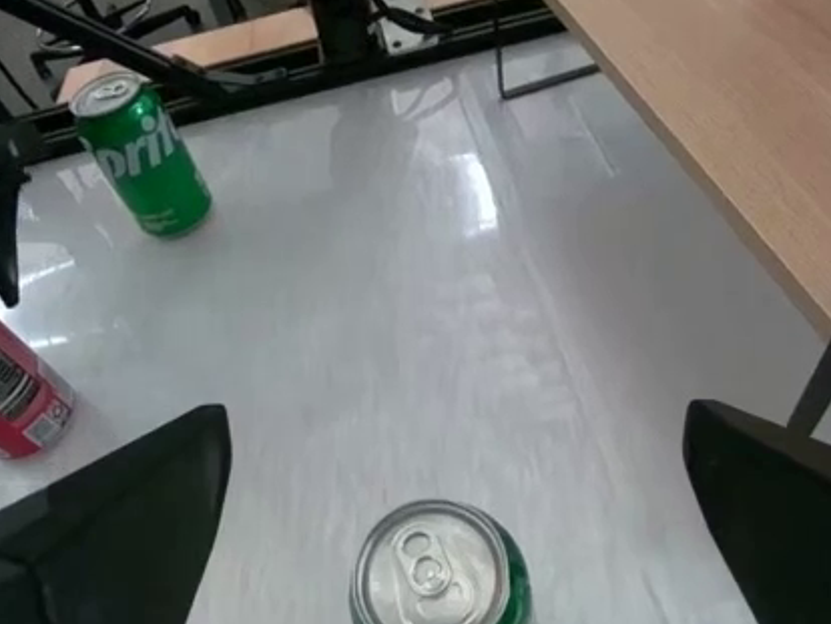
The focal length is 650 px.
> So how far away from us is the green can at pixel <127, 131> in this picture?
18.7 in
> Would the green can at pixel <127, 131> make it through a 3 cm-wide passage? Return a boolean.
false
